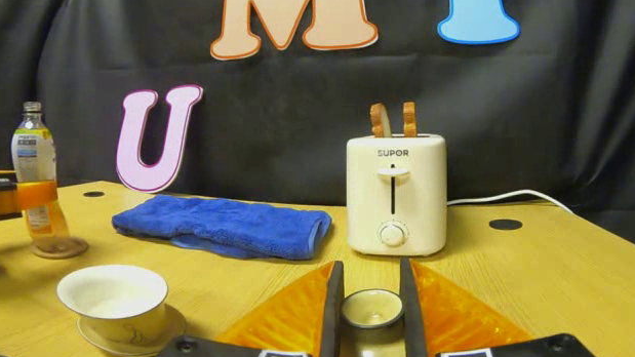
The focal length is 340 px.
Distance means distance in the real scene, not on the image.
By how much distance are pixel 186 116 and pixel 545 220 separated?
857 mm

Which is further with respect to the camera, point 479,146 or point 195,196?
point 195,196

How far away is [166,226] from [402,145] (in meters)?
0.38

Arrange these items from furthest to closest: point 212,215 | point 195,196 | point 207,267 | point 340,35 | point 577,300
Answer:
point 195,196, point 340,35, point 212,215, point 207,267, point 577,300

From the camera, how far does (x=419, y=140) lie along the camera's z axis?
0.39 meters

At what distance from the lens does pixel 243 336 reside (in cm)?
9.4

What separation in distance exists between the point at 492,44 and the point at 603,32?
0.877 ft

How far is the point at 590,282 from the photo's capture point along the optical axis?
0.840 feet

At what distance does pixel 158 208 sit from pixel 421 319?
551 mm

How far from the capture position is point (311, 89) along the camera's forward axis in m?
0.69

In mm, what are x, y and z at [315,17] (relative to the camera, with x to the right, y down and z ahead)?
(-16, -389, 631)

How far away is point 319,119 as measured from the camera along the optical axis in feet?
2.32

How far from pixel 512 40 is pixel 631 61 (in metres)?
0.28

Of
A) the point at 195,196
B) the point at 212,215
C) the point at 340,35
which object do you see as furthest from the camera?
the point at 195,196

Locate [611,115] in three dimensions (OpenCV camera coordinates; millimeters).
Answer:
(596, -117, 460)

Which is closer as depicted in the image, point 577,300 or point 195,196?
point 577,300

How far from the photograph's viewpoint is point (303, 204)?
2.573ft

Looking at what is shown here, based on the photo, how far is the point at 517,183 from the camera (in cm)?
59.9

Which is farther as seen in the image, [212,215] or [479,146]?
[479,146]

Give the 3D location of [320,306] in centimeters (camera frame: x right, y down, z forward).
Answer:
(-0.1, 5.5, 11.7)

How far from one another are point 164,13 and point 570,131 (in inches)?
42.99

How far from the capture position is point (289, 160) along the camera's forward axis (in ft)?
2.50

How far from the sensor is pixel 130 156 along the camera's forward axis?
86.0cm
